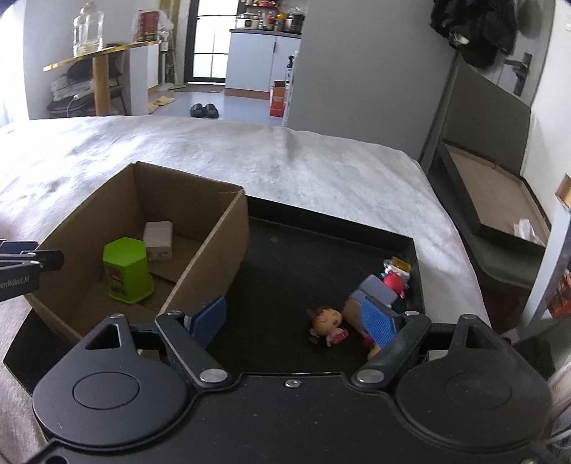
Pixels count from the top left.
[request] Are the camera and the point at (453,67) separated by more than 100 inches? Format: JSON
[reply] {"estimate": false}
[request] which is nearer, the point at (424,230) or the point at (454,61)
Format: JSON
[reply] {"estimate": "point at (424,230)"}
[request] Tell me the distance between the camera and the point at (129,109). In inches, please. A rough figure will do. Format: JSON
[reply] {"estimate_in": 54}
[request] How far is the point at (167,224) from where the picture was taken in inches? A rough figure will do. Format: JSON
[reply] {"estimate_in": 11}
[request] Could you estimate how far the point at (416,109) is from the camera in inches? A rough figure will do. Format: JSON
[reply] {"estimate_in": 52}
[request] How far is the point at (373,182) from me, looking through this camera in inches? A rough figure will do. Format: JSON
[reply] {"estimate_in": 19}
[request] From the point at (416,109), how far is the point at (454,61) in inches? A rough figure will do. Format: JSON
[reply] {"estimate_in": 16}
